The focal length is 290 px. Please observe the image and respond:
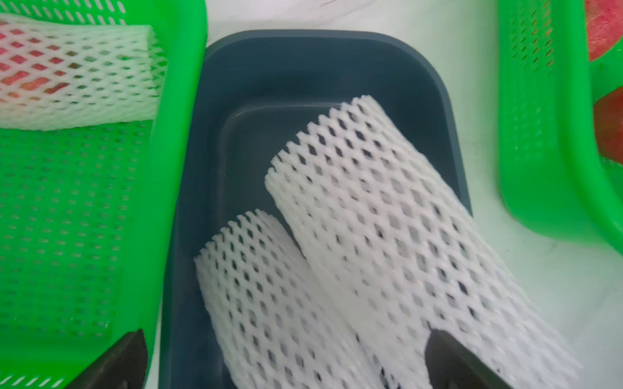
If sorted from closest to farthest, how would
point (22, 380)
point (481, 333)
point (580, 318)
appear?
point (481, 333) → point (22, 380) → point (580, 318)

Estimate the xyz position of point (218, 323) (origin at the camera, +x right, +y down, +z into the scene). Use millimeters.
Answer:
(-48, 62, 149)

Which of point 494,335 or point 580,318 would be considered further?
point 580,318

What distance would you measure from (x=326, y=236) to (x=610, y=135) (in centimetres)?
23.6

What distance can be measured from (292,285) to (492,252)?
0.093m

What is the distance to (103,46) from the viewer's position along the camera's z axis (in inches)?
6.36

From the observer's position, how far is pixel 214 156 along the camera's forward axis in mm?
213

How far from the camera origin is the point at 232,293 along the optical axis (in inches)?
5.84

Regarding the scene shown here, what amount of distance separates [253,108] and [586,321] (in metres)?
0.288

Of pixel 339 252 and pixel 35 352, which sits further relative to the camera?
pixel 35 352

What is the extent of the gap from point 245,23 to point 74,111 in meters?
0.147

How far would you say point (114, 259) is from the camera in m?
0.192

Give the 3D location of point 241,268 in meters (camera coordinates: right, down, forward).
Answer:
(-0.037, 0.036, 0.152)

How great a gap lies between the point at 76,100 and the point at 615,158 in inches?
14.92

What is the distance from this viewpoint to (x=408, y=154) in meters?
0.145

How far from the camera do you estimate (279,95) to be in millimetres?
221

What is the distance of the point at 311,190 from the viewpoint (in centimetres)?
14.4

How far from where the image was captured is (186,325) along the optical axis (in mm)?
152

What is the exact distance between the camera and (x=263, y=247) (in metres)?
0.158

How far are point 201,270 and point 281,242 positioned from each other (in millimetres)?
47

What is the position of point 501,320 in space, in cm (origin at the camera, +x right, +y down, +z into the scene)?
(8.0, 5.0, 13.4)

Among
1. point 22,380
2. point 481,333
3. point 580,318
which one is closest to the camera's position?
point 481,333
